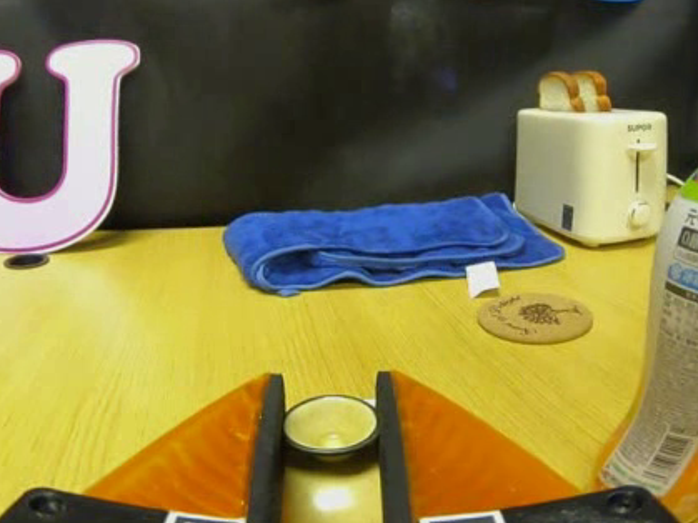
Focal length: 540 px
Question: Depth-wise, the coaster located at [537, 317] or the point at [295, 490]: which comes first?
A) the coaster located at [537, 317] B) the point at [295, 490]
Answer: B)

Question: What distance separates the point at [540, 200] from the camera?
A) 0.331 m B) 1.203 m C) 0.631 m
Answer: C)

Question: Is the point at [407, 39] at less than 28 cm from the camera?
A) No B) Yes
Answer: A)

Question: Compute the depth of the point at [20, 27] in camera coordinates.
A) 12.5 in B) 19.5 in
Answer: B)

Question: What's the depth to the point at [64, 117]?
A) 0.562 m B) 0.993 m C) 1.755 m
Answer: A)

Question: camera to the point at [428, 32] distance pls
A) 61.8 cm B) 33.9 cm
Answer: A)

